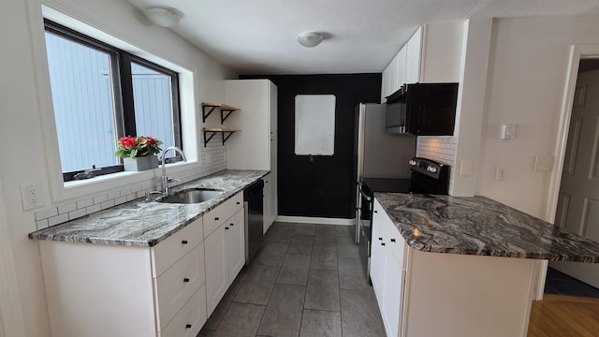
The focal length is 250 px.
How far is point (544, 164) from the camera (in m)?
1.979
